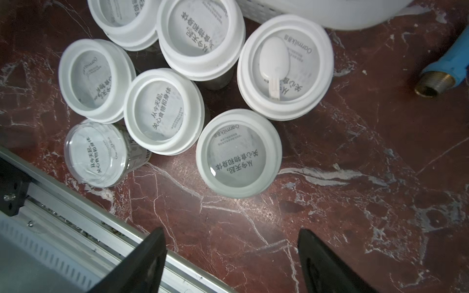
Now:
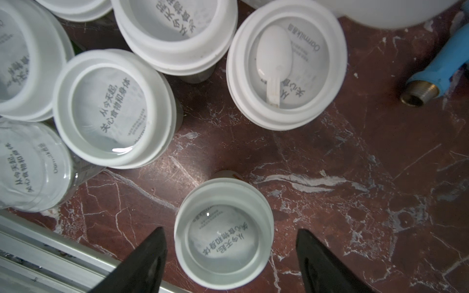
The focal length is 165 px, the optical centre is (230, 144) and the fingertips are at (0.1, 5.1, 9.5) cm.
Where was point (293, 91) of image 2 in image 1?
[292, 87]
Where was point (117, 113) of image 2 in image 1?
[163, 114]
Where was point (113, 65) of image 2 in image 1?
[160, 79]
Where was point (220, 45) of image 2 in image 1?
[231, 55]
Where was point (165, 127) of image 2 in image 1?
[197, 120]
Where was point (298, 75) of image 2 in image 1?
[295, 73]
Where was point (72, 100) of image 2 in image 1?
[135, 106]
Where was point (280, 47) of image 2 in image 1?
[278, 53]
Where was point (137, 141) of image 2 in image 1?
[177, 132]
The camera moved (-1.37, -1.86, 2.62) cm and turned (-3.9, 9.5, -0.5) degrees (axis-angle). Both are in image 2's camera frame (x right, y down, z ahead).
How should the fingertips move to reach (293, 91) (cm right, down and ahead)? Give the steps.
In image 1: (292, 87)
Lens distortion: small
Corrected for the turn = (292, 87) rotated by (3.9, -9.5, 0.5) degrees = (264, 78)
Disparity in x = 264 − 293 = -29 px
Pixels from centre = 264 − 230 = 34 px
Depth = (focal length × move right − pixels from centre × move ahead) / disparity = (165 × (-1.37) − 34 × 2.62) / (-29) = (-226.05 − 89.08) / (-29) = -315.13 / (-29) = 10.9 cm
Right of the camera ≈ 4.2 cm
Down from the camera ≈ -3.3 cm
Offset = (right, down, depth) − fingertips = (4.2, -3.3, 10.9) − (0.1, 5.1, 9.5) = (4.1, -8.4, 1.4) cm
Would the fingertips close on that exact spot? no
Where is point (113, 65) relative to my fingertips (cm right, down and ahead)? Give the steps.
In image 1: (160, 79)
Lens distortion: small, but non-square pixels can throw off triangulation
Depth ≈ 9.9 cm
Right of the camera ≈ -7.0 cm
Down from the camera ≈ -4.4 cm
Offset = (right, down, depth) − fingertips = (-7.0, -4.4, 9.9) − (0.1, 5.1, 9.5) = (-7.1, -9.5, 0.4) cm
Would the fingertips close on that exact spot? no
